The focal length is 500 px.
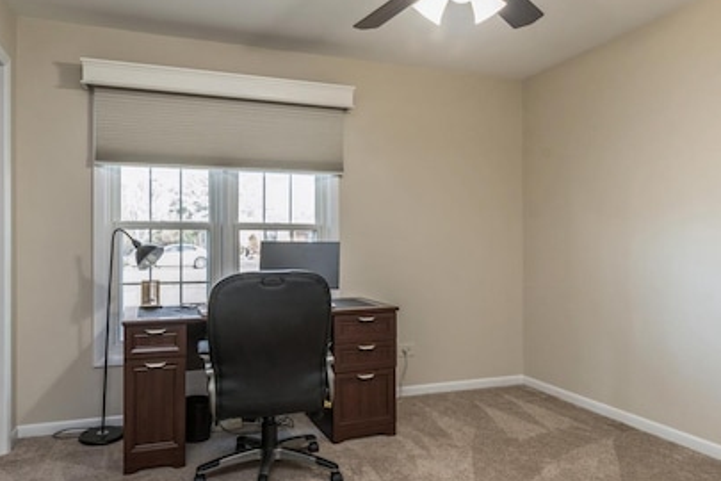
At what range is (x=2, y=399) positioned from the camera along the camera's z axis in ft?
8.89

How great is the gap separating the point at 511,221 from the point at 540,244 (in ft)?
1.02

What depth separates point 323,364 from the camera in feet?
7.99

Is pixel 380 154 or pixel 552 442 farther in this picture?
pixel 380 154

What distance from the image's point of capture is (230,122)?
3.38 metres

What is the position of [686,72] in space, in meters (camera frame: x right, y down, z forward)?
(1.92, -1.00, 3.06)

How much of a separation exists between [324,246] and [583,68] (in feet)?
7.60

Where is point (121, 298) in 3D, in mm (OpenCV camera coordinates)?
(-1588, 383, 3242)

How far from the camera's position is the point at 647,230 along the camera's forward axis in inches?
131

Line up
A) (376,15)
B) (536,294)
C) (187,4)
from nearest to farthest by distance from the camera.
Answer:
(376,15) → (187,4) → (536,294)

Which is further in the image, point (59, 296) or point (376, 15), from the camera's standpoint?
point (59, 296)

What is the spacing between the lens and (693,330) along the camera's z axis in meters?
3.04

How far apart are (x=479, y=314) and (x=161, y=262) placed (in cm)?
255

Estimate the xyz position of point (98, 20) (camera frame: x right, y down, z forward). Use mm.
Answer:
(-1645, -1378, 3058)

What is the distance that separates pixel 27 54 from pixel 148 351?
2006 millimetres

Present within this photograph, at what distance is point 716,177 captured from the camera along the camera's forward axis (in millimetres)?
2925

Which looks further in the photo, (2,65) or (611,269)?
(611,269)

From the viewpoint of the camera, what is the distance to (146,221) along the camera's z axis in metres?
3.31

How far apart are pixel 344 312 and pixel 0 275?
1.96 metres

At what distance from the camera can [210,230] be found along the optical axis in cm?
348

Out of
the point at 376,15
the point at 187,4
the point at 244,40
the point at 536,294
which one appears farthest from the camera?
the point at 536,294

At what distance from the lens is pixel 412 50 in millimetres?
3656

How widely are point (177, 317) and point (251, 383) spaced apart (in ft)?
2.18
